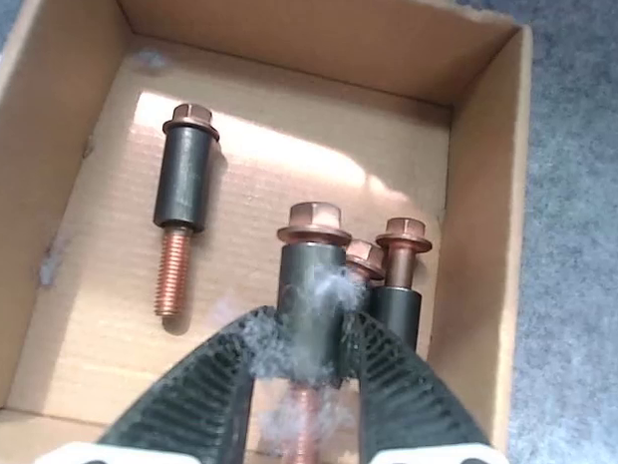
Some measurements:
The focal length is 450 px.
[request] Let me know the depth of the sleeved bolt at pixel <307, 278>.
Options: 0.25 metres | 0.11 metres | 0.39 metres | 0.16 metres
[reply] 0.11 metres
[request] What distance separates the spot at <89, 90> from the camera?
Options: 0.23 metres | 0.16 metres | 0.32 metres
[reply] 0.16 metres
[request] Give the depth of the spot at <406, 161> relative to the camera.
Options: 0.28 metres | 0.42 metres | 0.19 metres | 0.63 metres
[reply] 0.19 metres
[request] Which is farther from the spot the photo was taken from, the spot at <80, 245> or the spot at <357, 121>?
Options: the spot at <357, 121> | the spot at <80, 245>
[reply] the spot at <357, 121>
[request] Determine whether the spot at <338, 54> is located at a distance greater than 0.4 metres from the camera.
Options: No | Yes
[reply] No
[request] What's the z-distance of the spot at <262, 253> from the camera?
Options: 0.31 metres | 0.17 metres
[reply] 0.17 metres
[request] From where this photo was taken, how far away is the spot at <346, 47>?
Options: 0.17 metres | 0.83 metres | 0.29 metres | 0.49 metres
[reply] 0.17 metres
